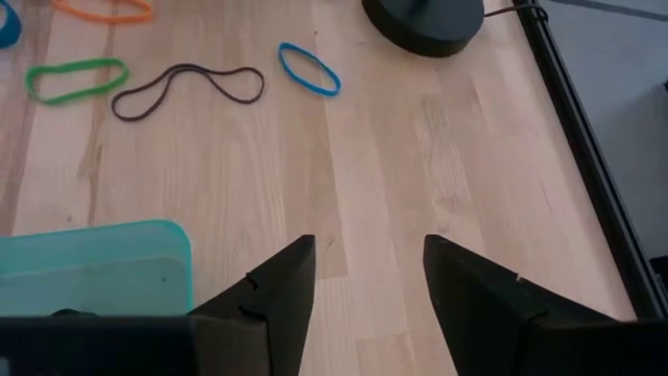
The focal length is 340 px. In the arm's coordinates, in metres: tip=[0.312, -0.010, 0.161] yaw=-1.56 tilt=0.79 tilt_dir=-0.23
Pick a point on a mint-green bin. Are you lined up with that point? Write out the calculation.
Mint-green bin: at (108, 271)
Going straight down, the gripper lands at: (298, 298)
Error right in the picture ≈ -0.135 m
Error up in the picture ≈ 0.014 m
Picture right, in the arm's axes = (cos(yaw), sin(yaw)) = (cos(-1.56), sin(-1.56)) = (0.011, -1.000)
Picture up, in the arm's axes = (-sin(yaw), cos(yaw)) = (1.000, 0.011)
Move = error right * picture right + error up * picture up = -0.135 * (0.011, -1.000) + 0.014 * (1.000, 0.011) = (0.013, 0.135) m
Goal = tip + move = (0.312, -0.010) + (0.013, 0.135) = (0.325, 0.125) m
Length of the move = sqrt(0.013^2 + 0.135^2) = 0.136 m
Lined up (within 0.02 m)? 0.136 >= 0.02, so no
